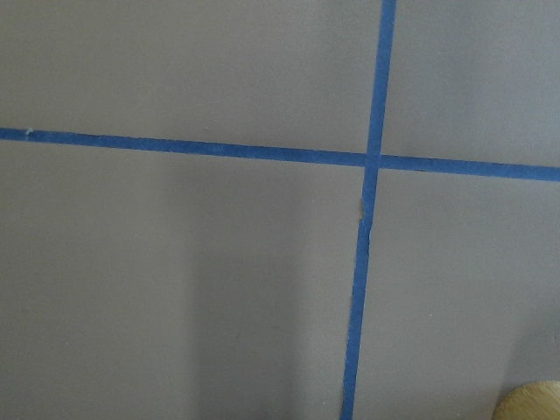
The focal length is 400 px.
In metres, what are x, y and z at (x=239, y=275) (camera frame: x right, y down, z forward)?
(-0.034, 0.054, 0.326)

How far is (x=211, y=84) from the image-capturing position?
31.6cm

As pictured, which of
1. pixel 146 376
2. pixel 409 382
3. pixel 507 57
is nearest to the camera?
pixel 507 57

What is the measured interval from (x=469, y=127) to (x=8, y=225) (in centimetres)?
38.5

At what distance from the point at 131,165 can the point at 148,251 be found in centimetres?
7.2

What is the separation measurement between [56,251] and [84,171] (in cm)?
7.4

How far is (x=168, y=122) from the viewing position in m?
0.323

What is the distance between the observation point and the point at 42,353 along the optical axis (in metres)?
0.357

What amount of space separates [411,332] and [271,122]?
194 mm

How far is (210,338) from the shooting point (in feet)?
1.095

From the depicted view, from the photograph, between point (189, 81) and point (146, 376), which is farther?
point (146, 376)

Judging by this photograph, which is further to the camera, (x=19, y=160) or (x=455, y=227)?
(x=19, y=160)

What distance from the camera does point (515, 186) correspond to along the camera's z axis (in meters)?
0.291

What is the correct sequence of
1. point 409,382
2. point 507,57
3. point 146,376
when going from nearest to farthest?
point 507,57 → point 409,382 → point 146,376

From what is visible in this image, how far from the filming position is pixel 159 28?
0.318 metres

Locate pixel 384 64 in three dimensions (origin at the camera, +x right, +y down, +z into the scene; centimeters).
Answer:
(7.6, -10.6, 29.6)

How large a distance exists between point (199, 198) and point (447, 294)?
0.205m

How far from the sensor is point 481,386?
306mm

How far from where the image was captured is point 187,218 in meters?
0.328

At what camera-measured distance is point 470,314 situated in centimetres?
30.3

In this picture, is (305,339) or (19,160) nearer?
(305,339)

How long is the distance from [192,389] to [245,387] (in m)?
0.046

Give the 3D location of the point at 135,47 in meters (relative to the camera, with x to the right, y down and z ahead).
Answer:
(-0.116, -0.128, 0.322)
